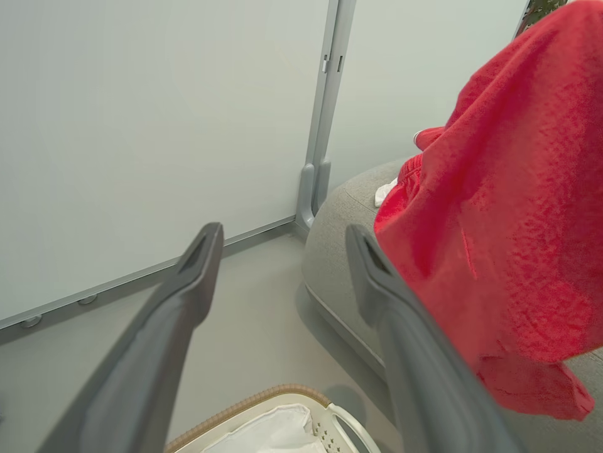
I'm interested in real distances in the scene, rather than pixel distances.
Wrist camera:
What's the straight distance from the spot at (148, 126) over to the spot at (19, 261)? About 31.5 cm apart.
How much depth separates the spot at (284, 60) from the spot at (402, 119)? 39.5 cm farther.
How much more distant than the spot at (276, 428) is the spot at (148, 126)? 7.3 cm behind.
